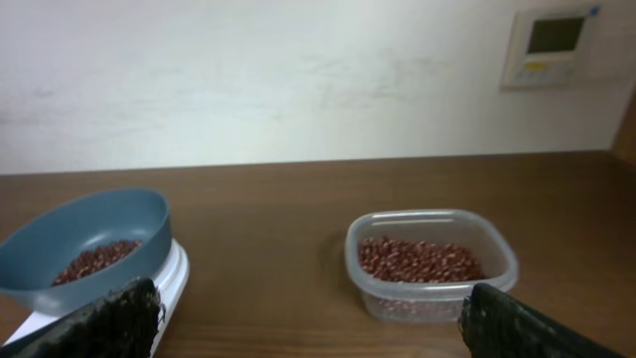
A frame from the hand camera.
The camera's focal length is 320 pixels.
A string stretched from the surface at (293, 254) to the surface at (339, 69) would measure 34.0 centimetres.
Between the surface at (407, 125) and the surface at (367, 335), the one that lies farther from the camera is the surface at (407, 125).
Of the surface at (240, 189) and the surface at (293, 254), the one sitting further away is the surface at (240, 189).
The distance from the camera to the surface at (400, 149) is 65.7 centimetres.
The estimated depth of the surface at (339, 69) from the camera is 58.2 centimetres.
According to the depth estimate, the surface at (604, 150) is 63.9 centimetres from the camera.
